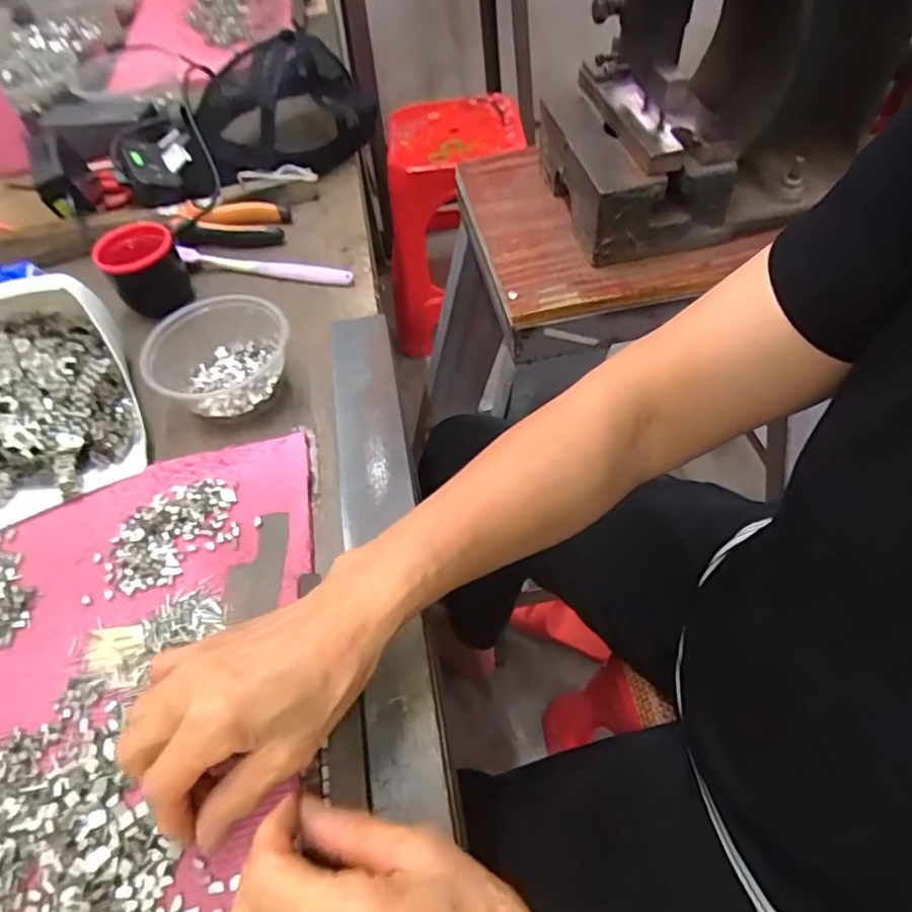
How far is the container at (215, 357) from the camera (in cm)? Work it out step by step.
Edges: (139, 357), (286, 357)
True size ≈ 11.5 cm
Size in the image = 286 − 139 = 147 px
Focal length ≈ 600 px
Depth = focal length × true size ÷ size in the image = 600 × 11.5 ÷ 147 = 46.9 cm
